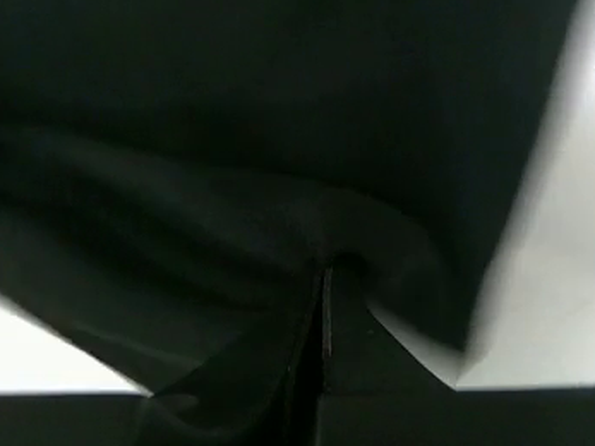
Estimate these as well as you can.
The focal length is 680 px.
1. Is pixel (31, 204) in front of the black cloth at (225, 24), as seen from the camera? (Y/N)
N.
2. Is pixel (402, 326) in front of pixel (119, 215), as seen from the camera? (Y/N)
Y.
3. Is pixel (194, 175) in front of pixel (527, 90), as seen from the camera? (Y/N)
N.
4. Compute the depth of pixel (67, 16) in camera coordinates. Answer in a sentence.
From the lens, pixel (67, 16) is about 249mm away.
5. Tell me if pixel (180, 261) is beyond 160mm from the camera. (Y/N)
Y.
